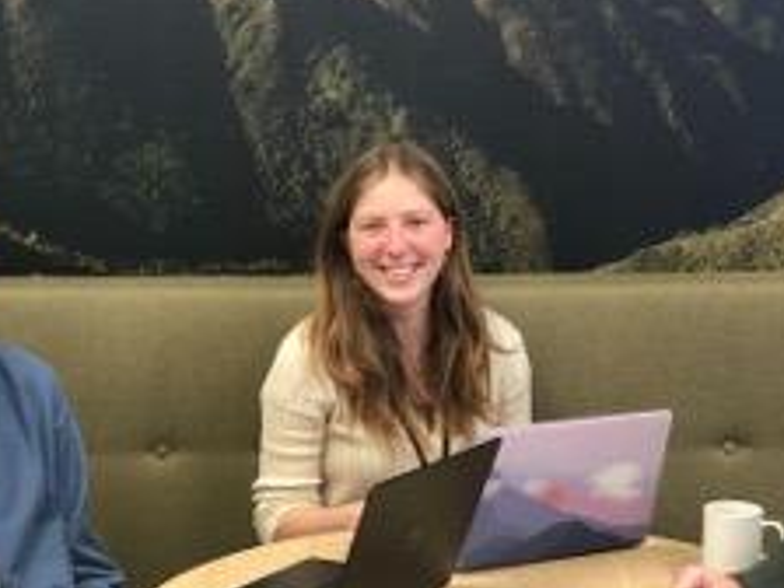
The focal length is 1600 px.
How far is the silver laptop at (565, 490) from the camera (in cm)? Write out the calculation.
Opposite edges: (460, 570), (670, 412)
Real span ≈ 34.6 cm
Apparent span = √((670 - 460)² + (570 - 412)²) = 263 px
Distance from the camera = focal length × real span / apparent span = 1600 × 34.6 / 263 = 210.5 cm
